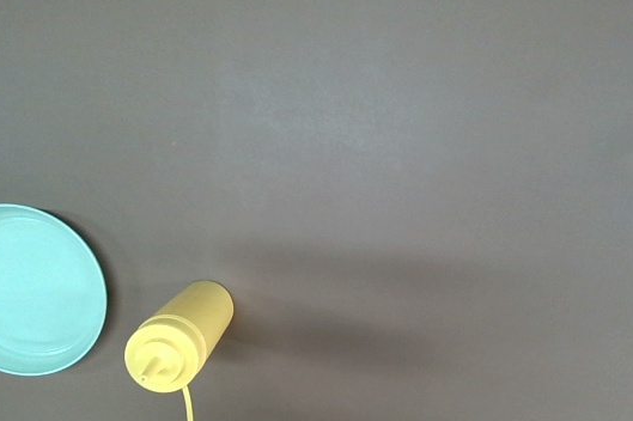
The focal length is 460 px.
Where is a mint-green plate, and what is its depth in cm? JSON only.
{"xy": [25, 280], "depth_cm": 53.3}
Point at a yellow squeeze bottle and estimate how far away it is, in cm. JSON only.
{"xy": [169, 348], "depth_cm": 37.9}
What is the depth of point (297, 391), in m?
0.563
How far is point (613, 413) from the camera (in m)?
0.567
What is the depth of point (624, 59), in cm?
48.2
